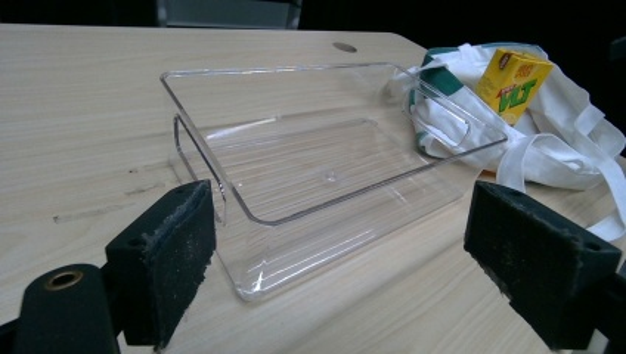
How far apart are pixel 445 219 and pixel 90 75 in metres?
0.398

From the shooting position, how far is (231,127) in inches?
13.13

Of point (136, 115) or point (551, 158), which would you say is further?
point (551, 158)

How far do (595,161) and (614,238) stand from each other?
0.302ft

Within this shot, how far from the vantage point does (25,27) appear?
386mm

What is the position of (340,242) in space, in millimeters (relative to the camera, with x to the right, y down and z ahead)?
(23, 52, 253)

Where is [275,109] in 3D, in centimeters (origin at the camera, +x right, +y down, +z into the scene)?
(-4.3, -7.9, 38.0)

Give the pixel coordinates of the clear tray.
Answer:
(318, 170)

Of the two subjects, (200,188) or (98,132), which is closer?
(200,188)

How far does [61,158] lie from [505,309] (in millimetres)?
367

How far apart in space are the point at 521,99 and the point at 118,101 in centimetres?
49.5

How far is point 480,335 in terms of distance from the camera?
0.223 meters

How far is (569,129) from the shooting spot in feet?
1.412

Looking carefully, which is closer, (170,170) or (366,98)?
(170,170)

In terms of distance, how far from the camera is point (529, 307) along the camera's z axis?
74 mm

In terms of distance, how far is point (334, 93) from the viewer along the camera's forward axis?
382 millimetres

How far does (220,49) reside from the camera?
1.555 feet

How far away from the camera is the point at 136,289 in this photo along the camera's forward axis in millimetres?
62
